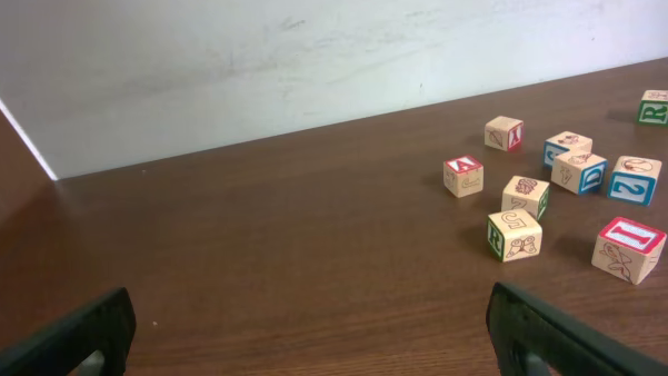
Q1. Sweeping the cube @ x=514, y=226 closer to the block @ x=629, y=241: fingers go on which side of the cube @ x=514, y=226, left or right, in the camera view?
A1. left

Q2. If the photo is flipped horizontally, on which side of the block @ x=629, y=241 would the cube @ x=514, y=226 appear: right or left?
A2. right

